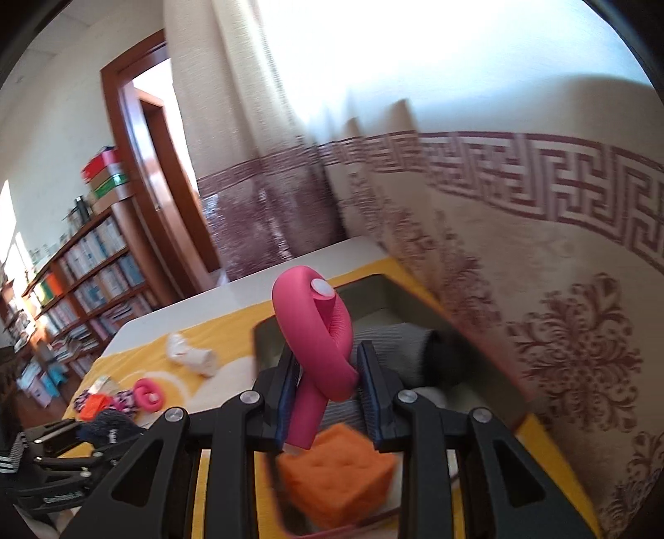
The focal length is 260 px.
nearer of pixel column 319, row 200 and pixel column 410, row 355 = Pixel column 410, row 355
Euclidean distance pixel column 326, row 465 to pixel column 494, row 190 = 0.194m
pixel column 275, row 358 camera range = 0.310m
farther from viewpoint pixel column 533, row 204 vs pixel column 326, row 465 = Pixel column 326, row 465
